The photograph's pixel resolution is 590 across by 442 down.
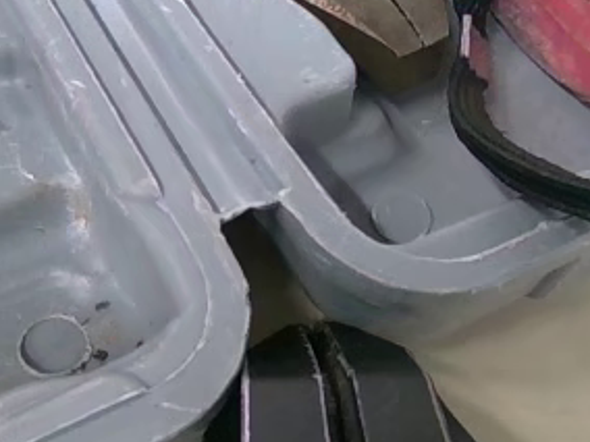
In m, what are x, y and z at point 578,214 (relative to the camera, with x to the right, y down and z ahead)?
(0.027, 0.000, 0.081)

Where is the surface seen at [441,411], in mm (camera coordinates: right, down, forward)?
(14, 18, 76)

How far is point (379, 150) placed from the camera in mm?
107

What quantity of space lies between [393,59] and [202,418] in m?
0.06

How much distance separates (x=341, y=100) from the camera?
10.3 centimetres

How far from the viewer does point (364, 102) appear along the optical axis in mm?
110

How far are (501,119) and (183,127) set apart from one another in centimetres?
4.4

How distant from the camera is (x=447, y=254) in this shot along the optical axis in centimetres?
8.2

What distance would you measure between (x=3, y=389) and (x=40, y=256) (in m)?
0.02

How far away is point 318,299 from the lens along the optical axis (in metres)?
0.09

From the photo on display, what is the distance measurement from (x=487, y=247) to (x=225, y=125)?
3.2 centimetres

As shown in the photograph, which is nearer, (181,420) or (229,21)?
(181,420)

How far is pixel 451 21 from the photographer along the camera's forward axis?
0.11 meters

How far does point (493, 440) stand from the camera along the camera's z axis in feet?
0.31

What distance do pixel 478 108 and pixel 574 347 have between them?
0.03m

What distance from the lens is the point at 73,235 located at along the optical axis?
0.312 feet

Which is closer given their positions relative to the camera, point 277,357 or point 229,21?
point 277,357

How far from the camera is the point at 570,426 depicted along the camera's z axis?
9.9cm

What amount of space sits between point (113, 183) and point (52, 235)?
1.5cm

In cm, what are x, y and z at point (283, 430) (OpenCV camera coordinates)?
(-0.1, 1.9, 7.2)
